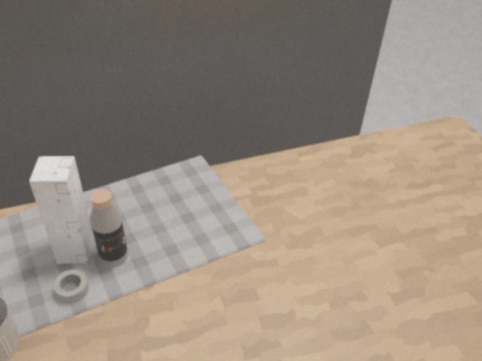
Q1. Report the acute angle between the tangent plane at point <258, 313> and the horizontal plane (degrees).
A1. 0 degrees.

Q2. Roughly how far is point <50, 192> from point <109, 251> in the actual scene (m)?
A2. 0.138 meters.

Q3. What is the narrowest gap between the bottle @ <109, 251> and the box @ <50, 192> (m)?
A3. 0.015 meters.

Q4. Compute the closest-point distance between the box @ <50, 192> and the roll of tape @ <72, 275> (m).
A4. 0.027 meters.

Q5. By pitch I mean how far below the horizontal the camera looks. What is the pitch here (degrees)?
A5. 41 degrees.

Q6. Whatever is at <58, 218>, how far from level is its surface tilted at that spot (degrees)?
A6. 90 degrees.

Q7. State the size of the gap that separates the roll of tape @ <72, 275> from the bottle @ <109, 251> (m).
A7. 0.038 meters.

